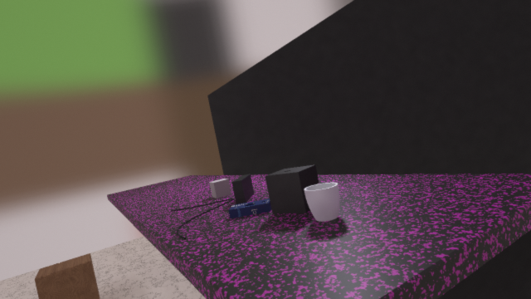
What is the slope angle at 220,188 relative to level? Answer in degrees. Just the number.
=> 89
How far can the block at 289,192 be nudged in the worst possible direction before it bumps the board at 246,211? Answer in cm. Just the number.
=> 1.5
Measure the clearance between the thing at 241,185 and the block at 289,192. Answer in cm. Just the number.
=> 14.0
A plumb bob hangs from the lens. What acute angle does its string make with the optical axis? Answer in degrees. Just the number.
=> 88
